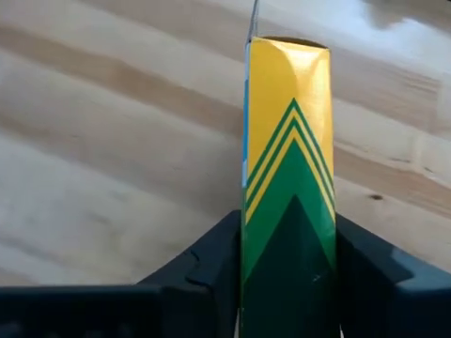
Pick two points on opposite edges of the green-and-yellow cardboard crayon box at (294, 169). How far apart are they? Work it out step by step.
Actual span ≈ 2.4 cm
Endpoints: (242, 169), (333, 169)
Apparent span = 333 - 242 = 91 px
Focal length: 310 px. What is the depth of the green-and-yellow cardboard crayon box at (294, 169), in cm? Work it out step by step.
Depth = focal length × actual span / apparent span = 310 × 2.4 / 91 = 8.2 cm
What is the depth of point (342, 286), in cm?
8.3
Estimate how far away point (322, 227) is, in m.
0.08
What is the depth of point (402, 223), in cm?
16.0
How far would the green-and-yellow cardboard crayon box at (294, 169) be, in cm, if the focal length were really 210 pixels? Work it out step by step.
Depth = focal length × actual span / apparent span = 210 × 2.4 / 91 = 5.5 cm
